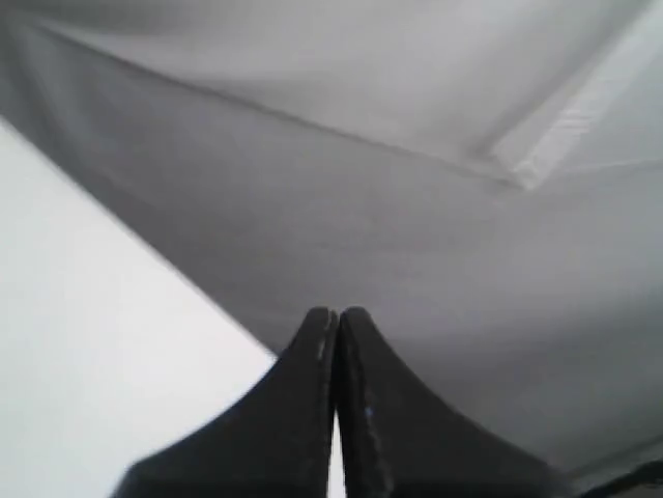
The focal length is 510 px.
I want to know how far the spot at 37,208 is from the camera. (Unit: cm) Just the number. 56.4
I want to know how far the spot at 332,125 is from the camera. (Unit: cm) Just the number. 86.0
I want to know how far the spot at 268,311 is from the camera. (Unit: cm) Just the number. 99.5
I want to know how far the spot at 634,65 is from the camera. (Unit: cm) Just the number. 65.4
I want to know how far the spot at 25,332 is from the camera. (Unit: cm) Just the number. 47.0
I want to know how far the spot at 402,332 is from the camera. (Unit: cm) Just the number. 91.5
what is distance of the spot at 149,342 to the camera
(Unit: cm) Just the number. 52.3
